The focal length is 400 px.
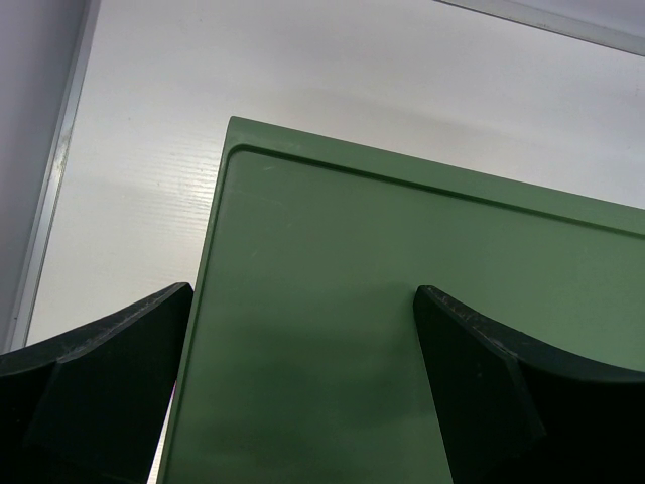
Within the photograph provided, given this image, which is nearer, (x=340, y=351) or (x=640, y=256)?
(x=340, y=351)

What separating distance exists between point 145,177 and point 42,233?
99 millimetres

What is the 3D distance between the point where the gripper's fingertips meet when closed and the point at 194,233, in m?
0.232

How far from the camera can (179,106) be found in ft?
1.187

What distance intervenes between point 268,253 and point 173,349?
46 millimetres

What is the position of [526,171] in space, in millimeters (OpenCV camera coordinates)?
(220, -80, 411)

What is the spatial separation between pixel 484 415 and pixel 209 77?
0.370 metres

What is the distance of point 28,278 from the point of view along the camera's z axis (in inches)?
13.28

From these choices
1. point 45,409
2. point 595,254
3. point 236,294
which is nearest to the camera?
point 45,409

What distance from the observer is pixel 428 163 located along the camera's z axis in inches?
6.01

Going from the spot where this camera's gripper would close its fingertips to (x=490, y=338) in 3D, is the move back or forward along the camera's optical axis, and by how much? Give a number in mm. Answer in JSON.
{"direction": "back", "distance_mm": 57}

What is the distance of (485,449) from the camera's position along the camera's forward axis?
89 mm

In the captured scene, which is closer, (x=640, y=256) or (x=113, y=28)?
(x=640, y=256)

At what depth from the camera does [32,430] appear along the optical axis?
0.067 meters

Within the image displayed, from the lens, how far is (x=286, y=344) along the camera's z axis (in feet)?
0.465

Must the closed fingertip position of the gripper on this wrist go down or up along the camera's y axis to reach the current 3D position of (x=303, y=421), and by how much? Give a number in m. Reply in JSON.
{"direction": "down", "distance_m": 0.045}

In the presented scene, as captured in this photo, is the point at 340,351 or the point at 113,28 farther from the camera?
the point at 113,28

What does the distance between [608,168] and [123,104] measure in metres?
0.503

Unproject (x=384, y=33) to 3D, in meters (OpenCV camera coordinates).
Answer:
(0.068, -0.219, 0.400)

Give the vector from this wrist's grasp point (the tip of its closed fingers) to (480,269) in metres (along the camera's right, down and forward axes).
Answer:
(0.070, -0.008, 0.007)

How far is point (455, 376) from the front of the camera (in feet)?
0.358

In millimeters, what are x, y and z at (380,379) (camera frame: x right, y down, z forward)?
(23, 49, 147)

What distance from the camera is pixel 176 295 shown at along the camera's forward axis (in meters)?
0.134

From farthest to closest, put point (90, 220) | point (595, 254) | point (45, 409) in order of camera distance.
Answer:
point (90, 220)
point (595, 254)
point (45, 409)

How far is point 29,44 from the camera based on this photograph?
0.327 metres

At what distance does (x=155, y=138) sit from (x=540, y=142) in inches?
15.38
